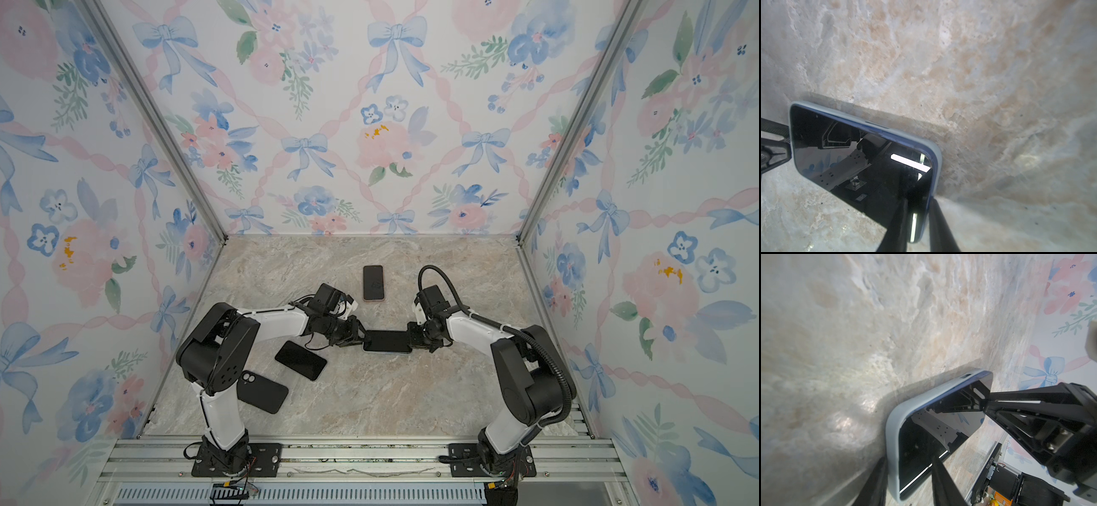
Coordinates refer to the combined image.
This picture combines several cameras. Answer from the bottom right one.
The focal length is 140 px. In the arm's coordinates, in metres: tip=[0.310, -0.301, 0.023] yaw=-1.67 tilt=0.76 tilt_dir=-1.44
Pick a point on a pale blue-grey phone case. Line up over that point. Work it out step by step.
Pale blue-grey phone case: pixel (892, 428)
Going straight down, the gripper lands at: (907, 463)
Gap right in the image ≈ -0.008 m
Gap up in the image ≈ 0.027 m
Image right, in the arm's axes = (cos(yaw), sin(yaw)) = (cos(-1.67), sin(-1.67)) = (-0.099, -0.995)
Image up, in the arm's axes = (-sin(yaw), cos(yaw)) = (0.995, -0.099)
Move = gap right × image right + gap up × image up = -0.008 × (-0.099, -0.995) + 0.027 × (0.995, -0.099) = (0.028, 0.005) m
Goal = tip + move = (0.310, -0.301) + (0.028, 0.005) = (0.338, -0.296) m
Distance to move = √(0.028² + 0.005²) = 0.028 m
Lined up already (within 0.02 m)? 0.028 ≥ 0.02, so no
